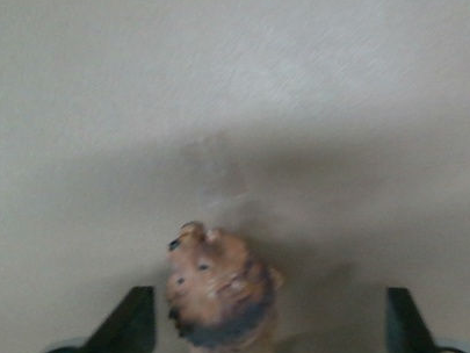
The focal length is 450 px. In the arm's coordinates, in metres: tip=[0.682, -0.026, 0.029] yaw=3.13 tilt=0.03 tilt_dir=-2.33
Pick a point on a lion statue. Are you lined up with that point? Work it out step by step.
Lion statue: pixel (222, 308)
Going straight down, the gripper lands at: (271, 302)
Error right in the picture ≈ -0.013 m
Error up in the picture ≈ 0.012 m
Picture right, in the arm's axes = (cos(yaw), sin(yaw)) = (cos(3.13), sin(3.13)) = (-1.000, 0.012)
Picture up, in the arm's axes = (-sin(yaw), cos(yaw)) = (-0.012, -1.000)
Move = error right · picture right + error up · picture up = -0.013 · (-1.000, 0.012) + 0.012 · (-0.012, -1.000) = (0.013, -0.012) m
Target = tip + move = (0.682, -0.026) + (0.013, -0.012) = (0.695, -0.038) m
Distance to move = √(0.013² + (-0.012)²) = 0.018 m
Lined up (within 0.02 m)? 0.018 < 0.02, so yes
